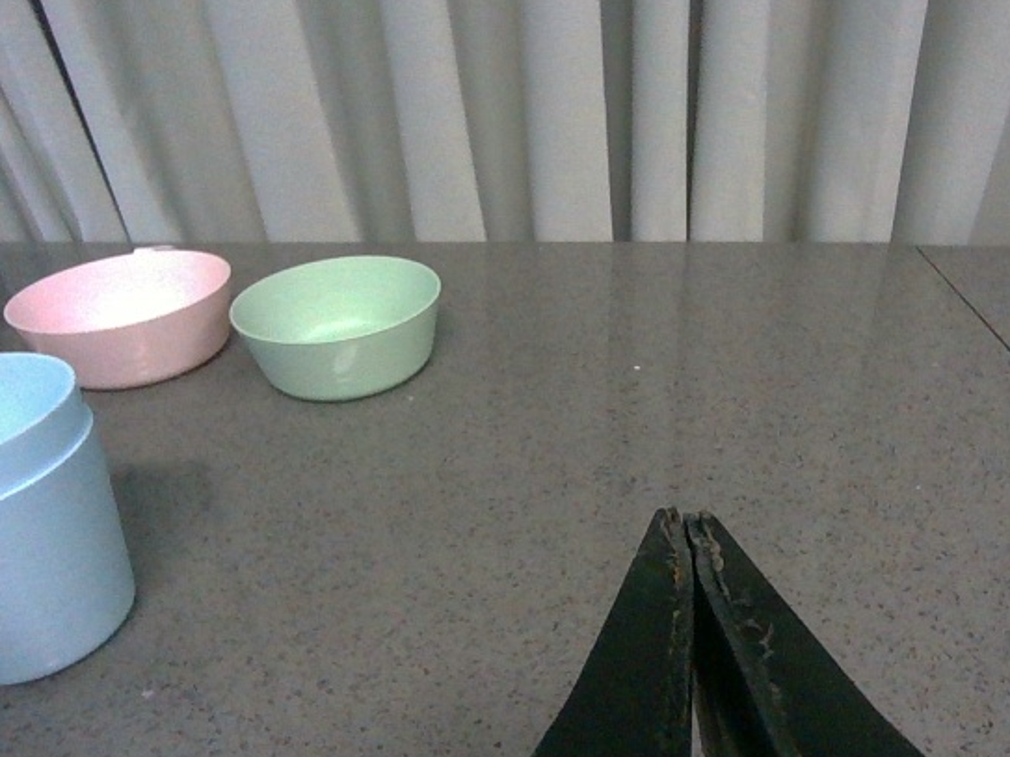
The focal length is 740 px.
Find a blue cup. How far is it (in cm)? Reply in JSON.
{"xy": [67, 588], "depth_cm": 24.9}
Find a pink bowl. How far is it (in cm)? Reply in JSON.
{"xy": [151, 332], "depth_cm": 41.1}
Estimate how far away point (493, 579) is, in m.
0.299
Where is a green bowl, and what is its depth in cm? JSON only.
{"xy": [328, 318], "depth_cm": 48.2}
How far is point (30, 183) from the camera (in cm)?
62.8
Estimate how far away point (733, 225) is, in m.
0.625
